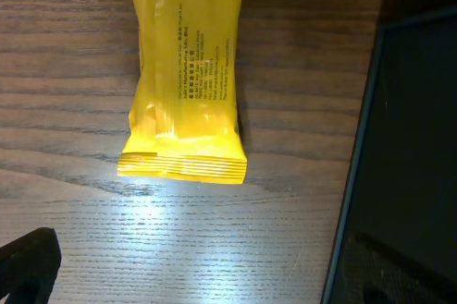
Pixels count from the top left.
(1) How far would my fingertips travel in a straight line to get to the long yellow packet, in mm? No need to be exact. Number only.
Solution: 58
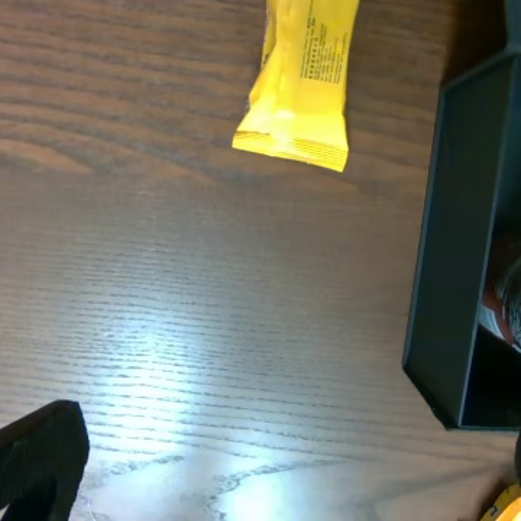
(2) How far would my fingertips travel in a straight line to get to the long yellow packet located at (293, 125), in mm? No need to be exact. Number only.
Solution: 196
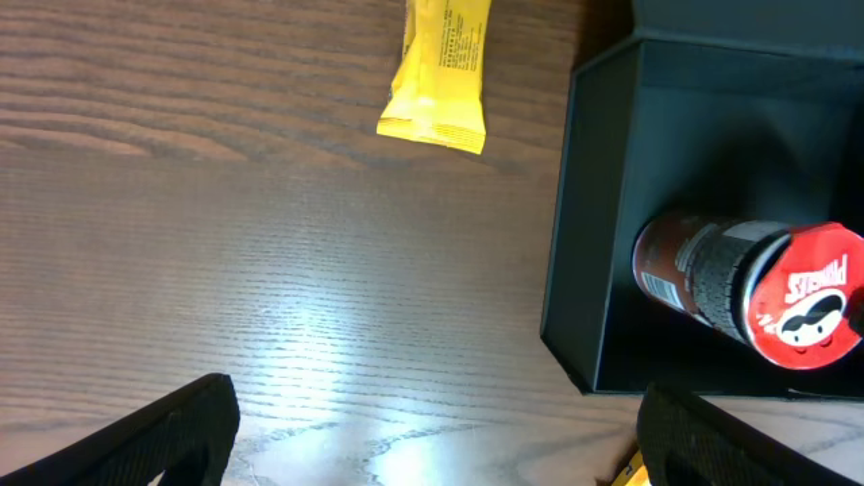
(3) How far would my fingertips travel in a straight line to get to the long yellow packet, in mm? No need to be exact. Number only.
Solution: 197
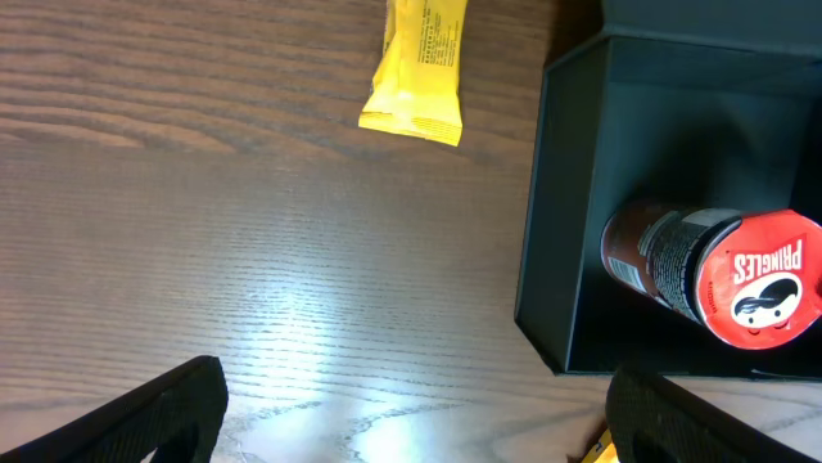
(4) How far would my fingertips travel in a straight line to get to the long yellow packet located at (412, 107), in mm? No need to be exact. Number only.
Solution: 197
